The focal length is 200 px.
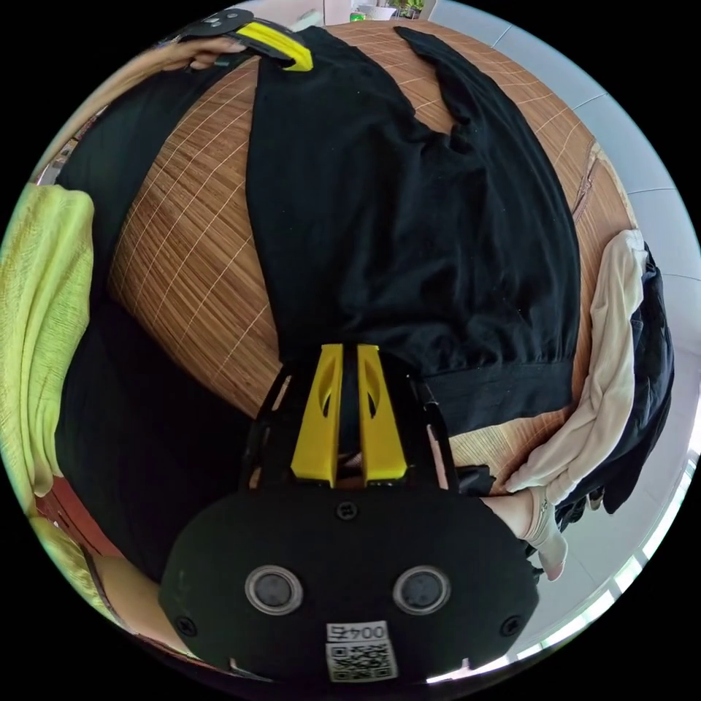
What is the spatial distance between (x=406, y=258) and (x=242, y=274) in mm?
195

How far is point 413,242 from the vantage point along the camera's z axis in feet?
0.66

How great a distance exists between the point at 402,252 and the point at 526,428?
379mm

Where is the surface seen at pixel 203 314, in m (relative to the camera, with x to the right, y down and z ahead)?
(-0.200, -0.057, 0.227)

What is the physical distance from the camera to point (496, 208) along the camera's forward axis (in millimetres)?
188

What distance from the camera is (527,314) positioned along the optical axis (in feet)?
0.69

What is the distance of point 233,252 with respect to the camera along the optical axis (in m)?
0.21

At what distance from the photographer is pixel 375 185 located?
0.19m

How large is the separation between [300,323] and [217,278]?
131mm

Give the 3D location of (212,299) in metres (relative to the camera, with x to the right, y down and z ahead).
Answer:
(-0.183, -0.075, 0.224)

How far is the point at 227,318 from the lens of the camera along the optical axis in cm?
22.9

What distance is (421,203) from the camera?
19.3 cm

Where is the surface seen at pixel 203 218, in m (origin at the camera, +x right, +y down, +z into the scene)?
(-0.208, -0.193, 0.199)

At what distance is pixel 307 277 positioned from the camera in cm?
21.6

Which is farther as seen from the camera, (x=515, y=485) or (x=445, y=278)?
(x=515, y=485)

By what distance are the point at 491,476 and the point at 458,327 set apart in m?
0.32

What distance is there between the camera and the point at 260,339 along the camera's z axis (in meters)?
0.23

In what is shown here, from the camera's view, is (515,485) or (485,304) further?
(515,485)

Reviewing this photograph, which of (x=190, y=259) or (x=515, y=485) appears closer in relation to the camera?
(x=190, y=259)

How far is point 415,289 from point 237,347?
0.23 metres

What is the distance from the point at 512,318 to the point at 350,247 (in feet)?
0.72
